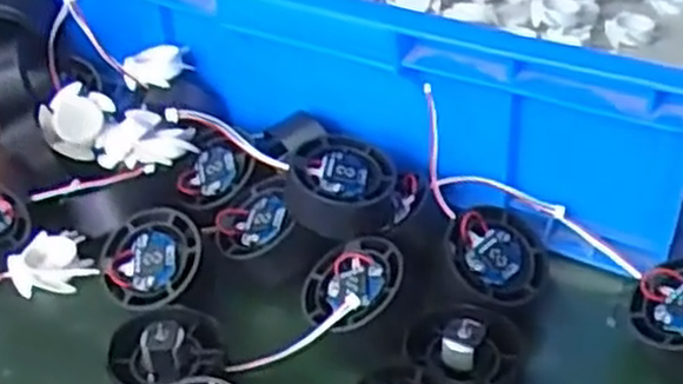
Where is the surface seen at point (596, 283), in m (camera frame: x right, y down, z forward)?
(0.129, 0.046, 0.461)

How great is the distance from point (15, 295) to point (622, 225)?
31.2 cm

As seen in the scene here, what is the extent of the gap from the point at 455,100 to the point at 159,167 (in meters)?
0.163

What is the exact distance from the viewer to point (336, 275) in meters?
0.440

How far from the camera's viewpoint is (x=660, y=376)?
16.44 inches

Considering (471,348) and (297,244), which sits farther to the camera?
(297,244)

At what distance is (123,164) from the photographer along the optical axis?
19.82 inches

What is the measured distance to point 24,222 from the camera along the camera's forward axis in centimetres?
49.4

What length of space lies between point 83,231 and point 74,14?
12.8 cm

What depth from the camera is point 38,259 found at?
489 mm

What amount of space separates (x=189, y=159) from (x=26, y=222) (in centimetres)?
9.3

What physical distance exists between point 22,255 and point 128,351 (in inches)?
4.16

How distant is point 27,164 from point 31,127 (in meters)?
0.022

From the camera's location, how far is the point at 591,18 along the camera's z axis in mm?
663

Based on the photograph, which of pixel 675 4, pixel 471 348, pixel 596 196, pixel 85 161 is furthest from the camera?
pixel 675 4

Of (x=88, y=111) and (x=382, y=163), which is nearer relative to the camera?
(x=382, y=163)

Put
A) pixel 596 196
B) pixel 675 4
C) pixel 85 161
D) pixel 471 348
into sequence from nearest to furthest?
pixel 471 348, pixel 596 196, pixel 85 161, pixel 675 4

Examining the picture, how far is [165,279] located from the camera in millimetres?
447

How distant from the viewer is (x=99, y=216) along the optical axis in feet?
1.617

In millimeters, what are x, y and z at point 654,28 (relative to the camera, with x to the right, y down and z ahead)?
(224, -117, 651)

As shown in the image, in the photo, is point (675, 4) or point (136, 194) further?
point (675, 4)

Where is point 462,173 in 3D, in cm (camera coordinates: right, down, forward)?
(6.2, -0.9, 46.7)

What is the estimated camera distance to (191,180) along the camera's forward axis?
1.658 ft
